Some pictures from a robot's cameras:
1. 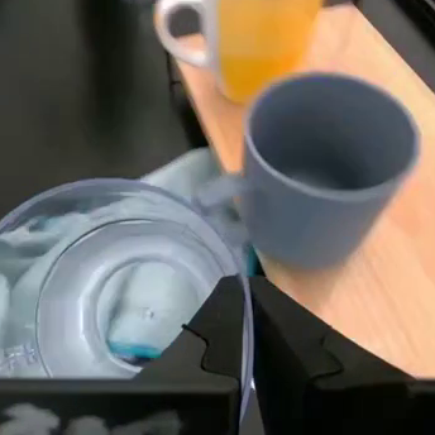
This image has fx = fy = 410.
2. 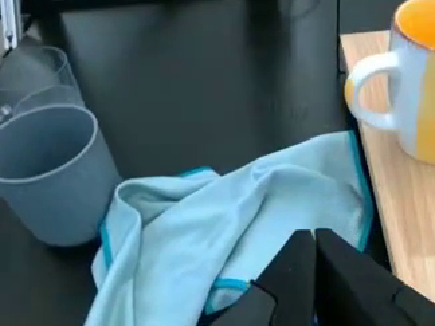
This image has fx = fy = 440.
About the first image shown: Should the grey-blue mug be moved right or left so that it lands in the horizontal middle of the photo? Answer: left
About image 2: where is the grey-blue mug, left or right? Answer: left
